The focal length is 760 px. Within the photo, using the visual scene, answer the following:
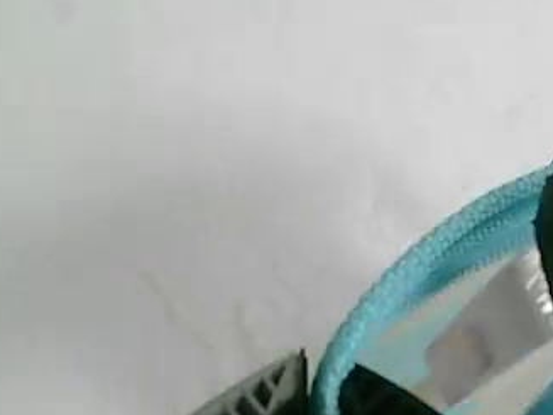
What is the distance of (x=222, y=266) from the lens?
1.163 ft

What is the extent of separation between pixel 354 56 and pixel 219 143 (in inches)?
3.31

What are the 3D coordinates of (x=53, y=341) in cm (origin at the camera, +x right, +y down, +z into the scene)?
(-9.7, 5.9, 34.6)

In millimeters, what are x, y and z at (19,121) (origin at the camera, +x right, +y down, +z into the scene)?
(-126, -42, 393)

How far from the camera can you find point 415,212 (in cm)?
35.8

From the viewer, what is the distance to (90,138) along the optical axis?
1.268 ft

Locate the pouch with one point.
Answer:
(481, 336)

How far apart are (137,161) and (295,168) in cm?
7.6

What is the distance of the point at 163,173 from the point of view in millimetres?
376

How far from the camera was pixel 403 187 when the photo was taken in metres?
0.363

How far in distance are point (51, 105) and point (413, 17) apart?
191mm

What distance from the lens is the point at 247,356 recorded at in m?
0.336

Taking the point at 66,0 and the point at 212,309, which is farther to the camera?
the point at 66,0

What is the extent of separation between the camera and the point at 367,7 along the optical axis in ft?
1.334

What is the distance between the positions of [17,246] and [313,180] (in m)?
0.140

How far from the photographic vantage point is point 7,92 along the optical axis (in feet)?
1.315
